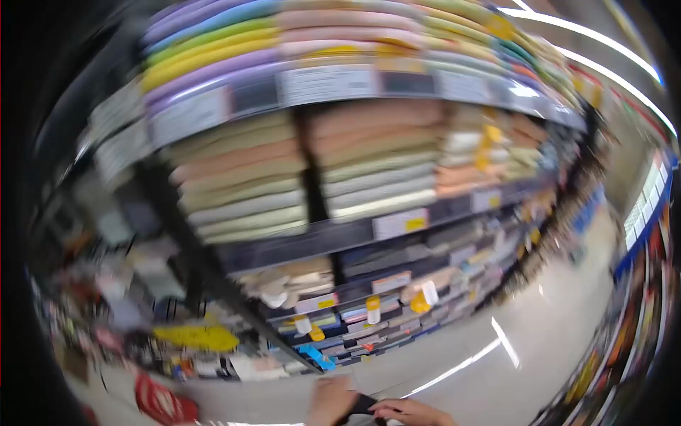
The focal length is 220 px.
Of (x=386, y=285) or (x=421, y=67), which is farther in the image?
(x=386, y=285)

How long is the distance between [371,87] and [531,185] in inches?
23.82

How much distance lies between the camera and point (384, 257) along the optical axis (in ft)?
1.418

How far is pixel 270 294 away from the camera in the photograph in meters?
0.402

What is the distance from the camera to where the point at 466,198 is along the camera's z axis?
38.6 centimetres

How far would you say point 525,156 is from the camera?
15.98 inches

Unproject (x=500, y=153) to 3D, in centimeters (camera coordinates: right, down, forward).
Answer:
(29.3, -12.6, 35.6)

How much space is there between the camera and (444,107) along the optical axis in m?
0.279

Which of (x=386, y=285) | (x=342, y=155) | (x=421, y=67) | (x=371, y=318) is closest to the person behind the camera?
(x=421, y=67)

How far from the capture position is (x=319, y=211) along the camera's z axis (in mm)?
325

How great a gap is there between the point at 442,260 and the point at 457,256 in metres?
0.063

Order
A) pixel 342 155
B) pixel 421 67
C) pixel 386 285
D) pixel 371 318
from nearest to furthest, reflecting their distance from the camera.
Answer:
pixel 421 67 < pixel 342 155 < pixel 386 285 < pixel 371 318

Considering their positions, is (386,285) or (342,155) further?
(386,285)

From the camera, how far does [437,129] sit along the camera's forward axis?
29.6 cm

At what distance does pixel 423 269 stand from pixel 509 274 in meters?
0.857

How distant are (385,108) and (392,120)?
0.020 m

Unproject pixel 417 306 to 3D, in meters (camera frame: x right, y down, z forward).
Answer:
(0.199, 0.290, 0.640)

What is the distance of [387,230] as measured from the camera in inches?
14.02

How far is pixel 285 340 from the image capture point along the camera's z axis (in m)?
0.562

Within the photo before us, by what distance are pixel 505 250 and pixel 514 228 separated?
0.135 meters

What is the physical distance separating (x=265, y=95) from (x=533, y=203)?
82.3 centimetres

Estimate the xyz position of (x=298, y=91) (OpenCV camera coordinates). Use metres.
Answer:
(-0.055, -0.120, 0.181)
